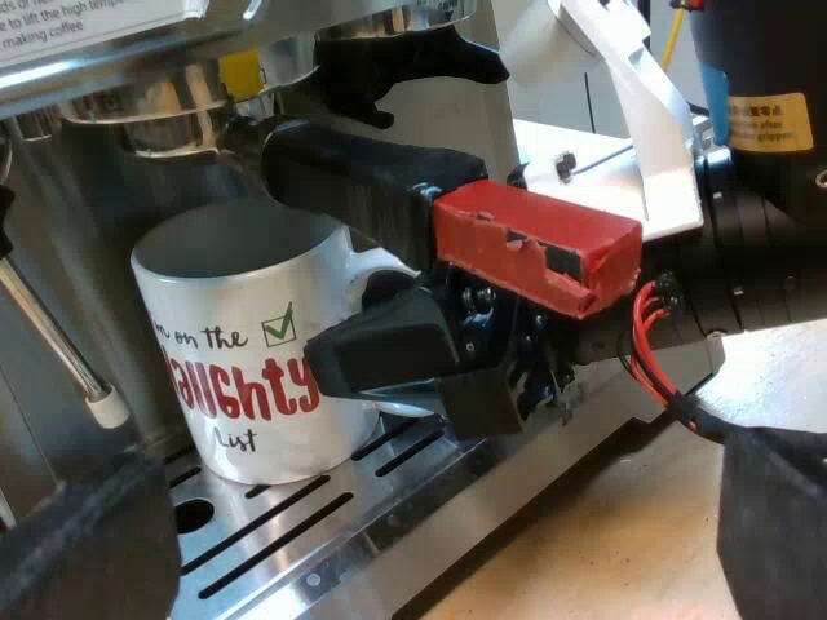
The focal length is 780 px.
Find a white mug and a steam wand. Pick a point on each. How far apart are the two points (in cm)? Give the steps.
White mug: pixel (246, 349), depth ≈ 28.0 cm
Steam wand: pixel (66, 349), depth ≈ 30.6 cm
Offset in the image plane ≈ 7.5 cm
Depth offset = 30.6 - 28.0 = 2.6 cm
Distance = √(offset in the image plane² + depth offset²) = √(7.5² + 2.6²) = 7.9 cm
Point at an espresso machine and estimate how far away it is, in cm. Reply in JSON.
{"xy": [155, 78], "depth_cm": 20.5}
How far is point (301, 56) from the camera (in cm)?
23.7
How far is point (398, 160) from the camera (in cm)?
19.9
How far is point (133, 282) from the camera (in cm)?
32.2
